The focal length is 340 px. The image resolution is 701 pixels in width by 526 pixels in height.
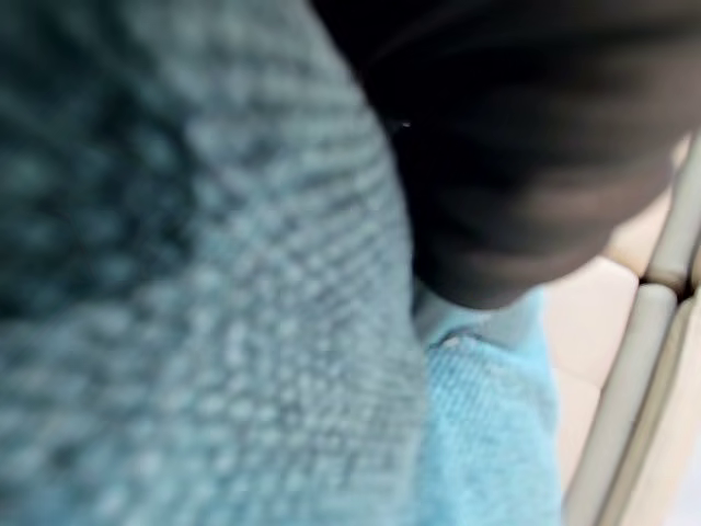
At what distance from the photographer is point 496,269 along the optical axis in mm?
75

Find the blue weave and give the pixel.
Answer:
(165, 275)

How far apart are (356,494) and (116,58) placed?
0.076 m

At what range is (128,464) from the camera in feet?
0.126

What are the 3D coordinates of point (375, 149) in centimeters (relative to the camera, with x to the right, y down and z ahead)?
(0.3, -2.6, 6.7)

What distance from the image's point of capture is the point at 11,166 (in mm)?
32

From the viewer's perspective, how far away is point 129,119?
0.037 metres

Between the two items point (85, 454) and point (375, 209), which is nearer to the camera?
point (85, 454)

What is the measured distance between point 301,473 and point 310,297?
29mm

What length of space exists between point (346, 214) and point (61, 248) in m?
0.040

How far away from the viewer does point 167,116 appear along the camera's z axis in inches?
1.50

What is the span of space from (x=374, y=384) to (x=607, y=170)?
0.187 ft

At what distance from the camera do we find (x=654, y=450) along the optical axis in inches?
18.83

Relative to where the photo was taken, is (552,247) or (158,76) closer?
(158,76)

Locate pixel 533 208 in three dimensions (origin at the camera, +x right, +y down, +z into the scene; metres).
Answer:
(0.032, -0.013, 0.062)

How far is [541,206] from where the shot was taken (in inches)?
2.40

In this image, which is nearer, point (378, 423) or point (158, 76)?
point (158, 76)

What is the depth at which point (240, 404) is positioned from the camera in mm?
49
